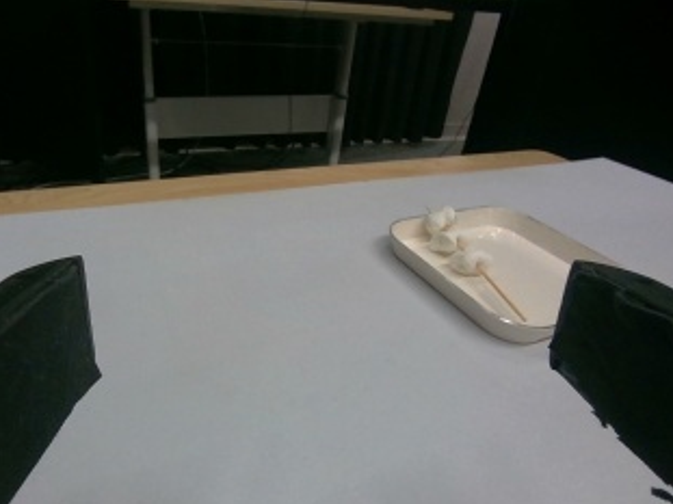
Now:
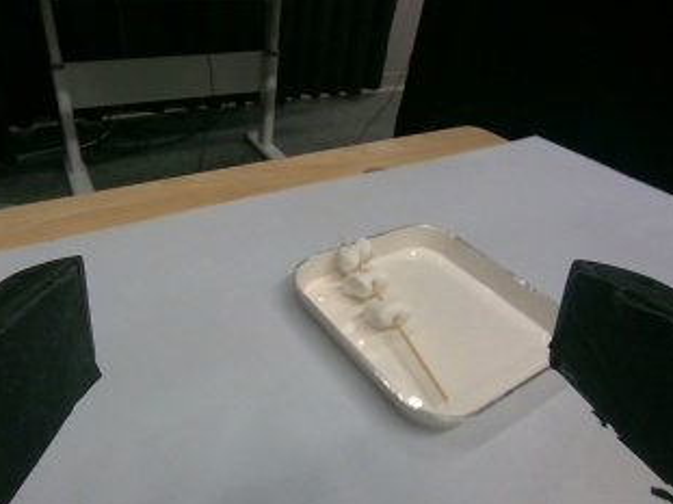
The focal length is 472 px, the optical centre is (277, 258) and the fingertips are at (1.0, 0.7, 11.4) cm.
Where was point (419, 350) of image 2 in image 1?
[502, 290]
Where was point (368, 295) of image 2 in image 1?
[453, 249]
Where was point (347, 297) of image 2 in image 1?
[434, 253]
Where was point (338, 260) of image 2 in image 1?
[426, 224]
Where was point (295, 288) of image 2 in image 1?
[389, 242]
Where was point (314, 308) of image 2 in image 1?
[410, 254]
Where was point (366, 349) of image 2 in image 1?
[454, 286]
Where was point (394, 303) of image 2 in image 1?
[477, 252]
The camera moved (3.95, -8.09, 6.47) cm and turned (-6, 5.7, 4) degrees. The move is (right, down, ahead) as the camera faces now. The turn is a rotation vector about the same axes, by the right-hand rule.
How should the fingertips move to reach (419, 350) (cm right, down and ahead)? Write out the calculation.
In image 1: (502, 290)
Lens distortion: small
With the camera's turn undone = (502, 290) rotated by (6, -5.7, -4) degrees = (447, 227)
Parallax in y = 227 - 350 = -123 px
Pixels from centre = 227 - 258 = -31 px
Depth = (focal length × move down - pixels from centre × move ahead) / parallax = (472 × (-8.09) - (-31) × 6.47) / (-123) = (-3818.48 - (-200.57)) / (-123) = -3617.91 / (-123) = 29.4 cm
Right of the camera = (x - centre x) × depth / focal length = (419 - 277) × 29.4 / 472 = 8.8 cm
Down from the camera = (y - centre y) × depth / focal length = (350 - 258) × 29.4 / 472 = 5.7 cm
From the fingertips = (right, down, depth) - fingertips = (8.8, 5.7, 29.4) - (1.0, 0.7, 11.4) = (7.8, 5.0, 18.0) cm
Is that point where the fingertips would close? no
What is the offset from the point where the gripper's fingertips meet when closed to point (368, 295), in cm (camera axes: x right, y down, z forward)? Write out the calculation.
In image 1: (453, 249)
Lens distortion: small
With the camera's turn undone = (453, 249) rotated by (6, -5.7, -4) degrees = (400, 190)
Parallax in y = 190 - 295 = -105 px
Pixels from centre = 190 - 258 = -68 px
Depth = (focal length × move down - pixels from centre × move ahead) / parallax = (472 × (-8.09) - (-68) × 6.47) / (-105) = (-3818.48 - (-439.96)) / (-105) = -3378.52 / (-105) = 32.2 cm
Right of the camera = (x - centre x) × depth / focal length = (368 - 277) × 32.2 / 472 = 6.2 cm
Down from the camera = (y - centre y) × depth / focal length = (295 - 258) × 32.2 / 472 = 2.5 cm
From the fingertips = (right, down, depth) - fingertips = (6.2, 2.5, 32.2) - (1.0, 0.7, 11.4) = (5.2, 1.8, 20.8) cm
Is that point where the fingertips would close? no
